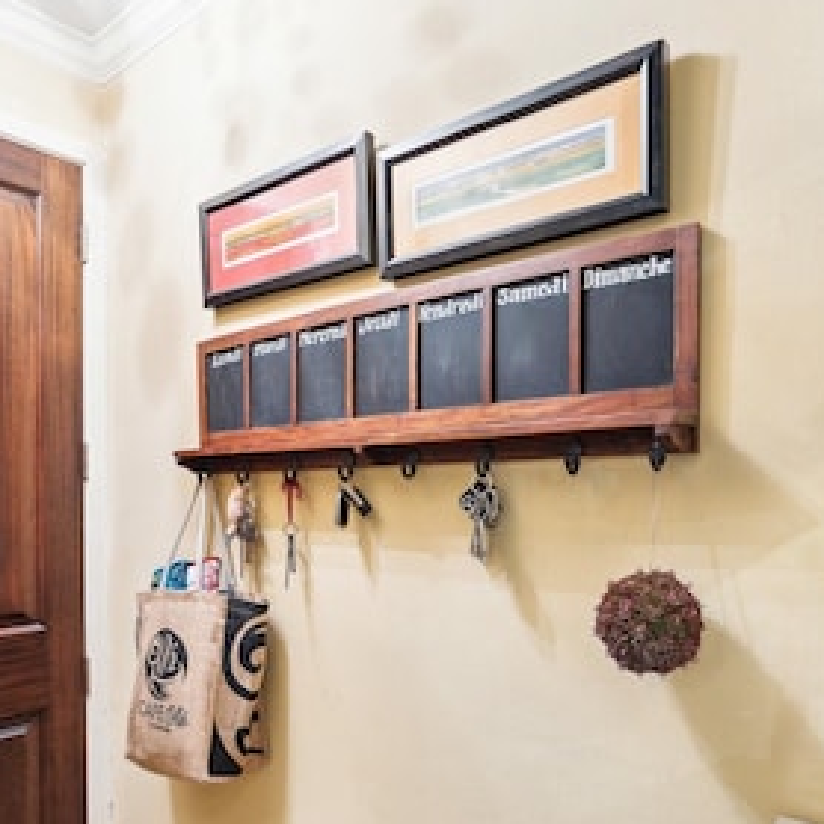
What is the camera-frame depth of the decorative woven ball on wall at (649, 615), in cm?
96.8
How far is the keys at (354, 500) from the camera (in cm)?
139.6
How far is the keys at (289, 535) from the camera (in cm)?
152.8
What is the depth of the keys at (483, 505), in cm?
120.0
